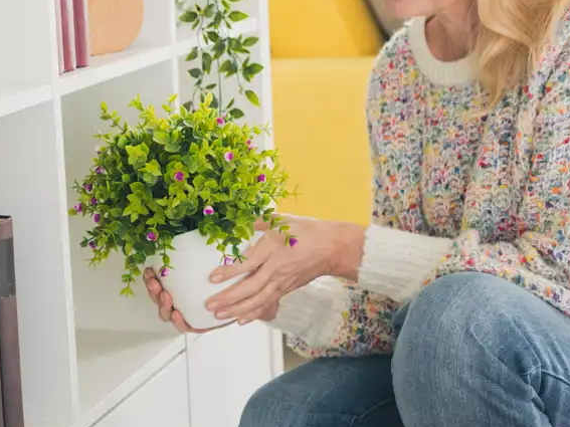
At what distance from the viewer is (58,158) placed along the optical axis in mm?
1397

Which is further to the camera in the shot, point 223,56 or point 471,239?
point 223,56

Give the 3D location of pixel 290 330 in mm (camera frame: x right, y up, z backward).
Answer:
(6, -147, -1702)

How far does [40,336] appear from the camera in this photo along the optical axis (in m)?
1.43

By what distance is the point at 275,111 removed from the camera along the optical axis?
291 cm

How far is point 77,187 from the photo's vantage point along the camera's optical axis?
4.88ft

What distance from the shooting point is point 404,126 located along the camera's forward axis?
1.66 m

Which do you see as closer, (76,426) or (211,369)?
(76,426)

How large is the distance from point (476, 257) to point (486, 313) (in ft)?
0.36

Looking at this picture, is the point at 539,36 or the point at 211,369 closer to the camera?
the point at 539,36

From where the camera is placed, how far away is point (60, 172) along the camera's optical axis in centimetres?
140

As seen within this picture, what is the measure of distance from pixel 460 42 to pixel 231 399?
0.66m

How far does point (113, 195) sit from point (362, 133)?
1.48 m

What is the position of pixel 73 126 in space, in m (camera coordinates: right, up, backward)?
(-0.28, 0.12, -1.77)

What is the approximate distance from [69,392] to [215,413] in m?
0.50

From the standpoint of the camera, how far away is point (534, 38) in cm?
151

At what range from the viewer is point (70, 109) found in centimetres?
177

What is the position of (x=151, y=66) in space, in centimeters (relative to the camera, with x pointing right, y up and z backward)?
(-17, 19, -173)

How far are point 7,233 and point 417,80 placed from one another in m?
0.57

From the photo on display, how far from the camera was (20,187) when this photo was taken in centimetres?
141

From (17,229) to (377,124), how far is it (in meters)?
0.51
